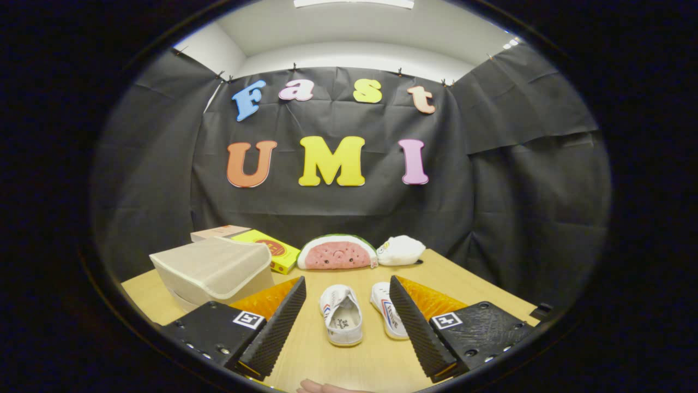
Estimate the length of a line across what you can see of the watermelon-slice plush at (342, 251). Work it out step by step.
Actual size ≈ 27.5 cm
Endpoints: (299, 253), (375, 251)
Size in the image = √((375 - 299)² + (253 - 251)²) = 76 px
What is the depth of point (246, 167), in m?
0.875
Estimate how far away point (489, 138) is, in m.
0.742
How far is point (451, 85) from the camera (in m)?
0.995
